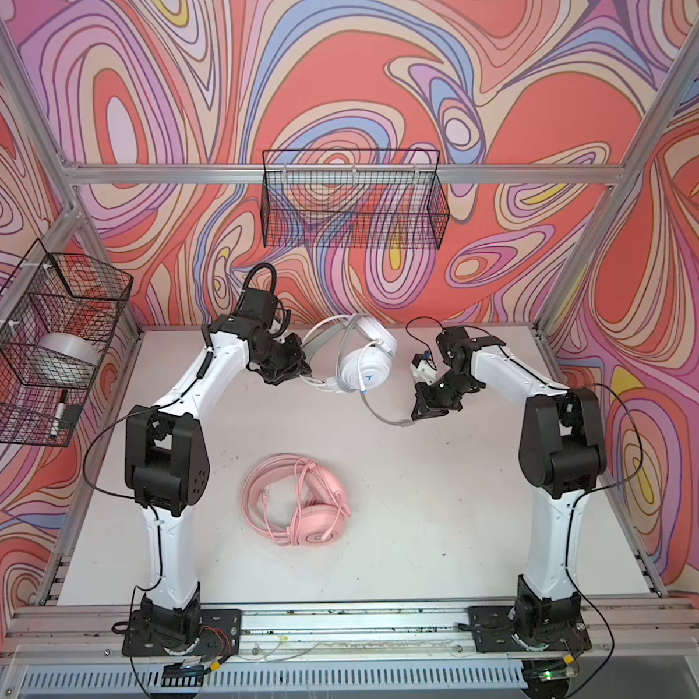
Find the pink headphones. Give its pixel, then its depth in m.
(322, 515), 0.794 m
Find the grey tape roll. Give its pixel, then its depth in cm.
(78, 349), 75.1 cm
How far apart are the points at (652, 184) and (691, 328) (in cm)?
32.6
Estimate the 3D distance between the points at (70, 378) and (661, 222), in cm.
116.4
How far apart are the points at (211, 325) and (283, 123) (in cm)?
48.7
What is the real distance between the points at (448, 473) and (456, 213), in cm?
62.0
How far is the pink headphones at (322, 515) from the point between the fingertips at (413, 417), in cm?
32.7
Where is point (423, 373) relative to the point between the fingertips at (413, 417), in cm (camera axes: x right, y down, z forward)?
1.3, -10.3, -3.5
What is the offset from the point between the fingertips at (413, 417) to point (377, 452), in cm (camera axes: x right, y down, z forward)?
-8.5, 7.9, -0.4
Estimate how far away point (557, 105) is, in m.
0.85
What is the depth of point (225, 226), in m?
1.05
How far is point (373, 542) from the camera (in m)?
0.86
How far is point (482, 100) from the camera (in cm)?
85.5
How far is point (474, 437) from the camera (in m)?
1.01
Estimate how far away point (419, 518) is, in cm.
88.8
